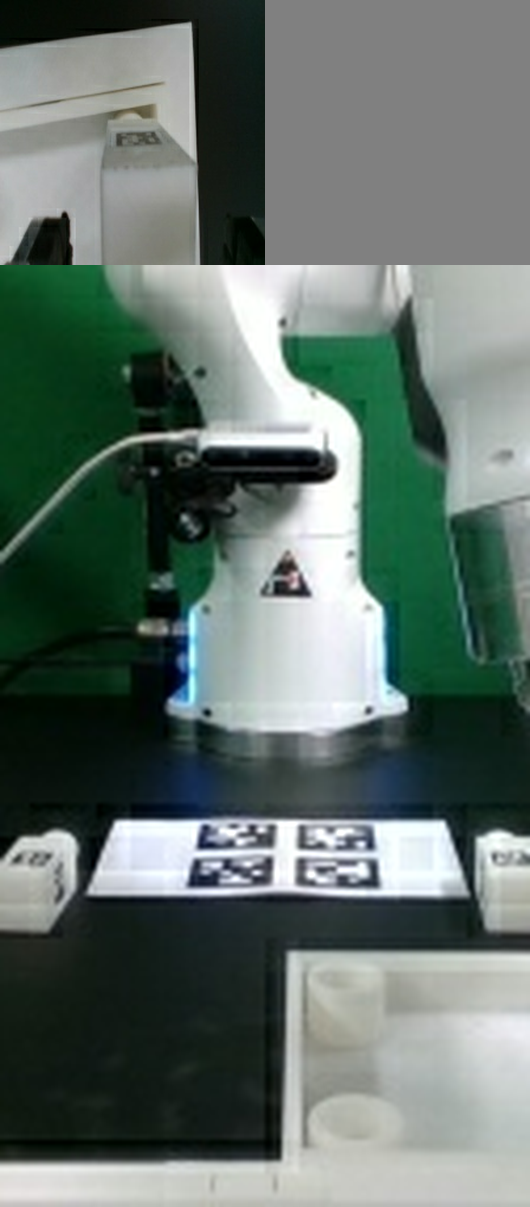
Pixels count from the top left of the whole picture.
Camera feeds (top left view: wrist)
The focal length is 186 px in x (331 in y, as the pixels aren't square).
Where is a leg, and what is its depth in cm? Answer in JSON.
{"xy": [145, 178], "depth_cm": 6.0}
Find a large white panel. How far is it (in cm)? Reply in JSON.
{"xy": [53, 154], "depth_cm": 14.0}
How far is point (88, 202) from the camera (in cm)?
14.7
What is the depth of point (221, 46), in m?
0.153
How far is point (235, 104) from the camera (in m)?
0.159
